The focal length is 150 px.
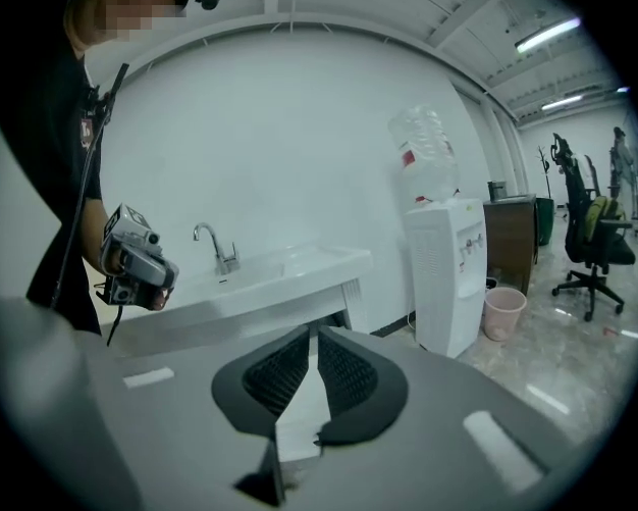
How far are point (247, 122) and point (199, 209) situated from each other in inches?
22.68

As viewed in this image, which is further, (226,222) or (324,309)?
(226,222)

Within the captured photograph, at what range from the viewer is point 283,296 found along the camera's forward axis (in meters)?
0.32

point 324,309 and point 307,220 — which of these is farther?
point 307,220

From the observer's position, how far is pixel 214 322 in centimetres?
31.0

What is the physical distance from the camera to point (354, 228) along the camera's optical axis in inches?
34.51

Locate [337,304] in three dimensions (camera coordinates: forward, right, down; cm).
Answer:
(38.6, 4.9, 12.6)

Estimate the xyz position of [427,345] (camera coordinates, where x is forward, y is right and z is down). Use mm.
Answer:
(800, 698, 578)

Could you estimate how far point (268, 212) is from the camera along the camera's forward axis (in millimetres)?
769

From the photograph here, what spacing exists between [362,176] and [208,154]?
2.993ft

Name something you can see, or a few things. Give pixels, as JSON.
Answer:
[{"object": "sink", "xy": [285, 267]}, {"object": "office chair", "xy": [591, 238]}]

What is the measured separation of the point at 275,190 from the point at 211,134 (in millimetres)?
550

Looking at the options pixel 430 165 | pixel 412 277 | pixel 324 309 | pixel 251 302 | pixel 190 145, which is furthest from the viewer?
pixel 412 277

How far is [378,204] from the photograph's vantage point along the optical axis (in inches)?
34.99

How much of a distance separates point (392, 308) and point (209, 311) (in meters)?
1.09

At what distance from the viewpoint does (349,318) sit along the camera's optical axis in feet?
1.31

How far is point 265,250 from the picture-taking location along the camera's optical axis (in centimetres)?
79.1

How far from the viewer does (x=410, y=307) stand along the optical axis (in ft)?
3.42
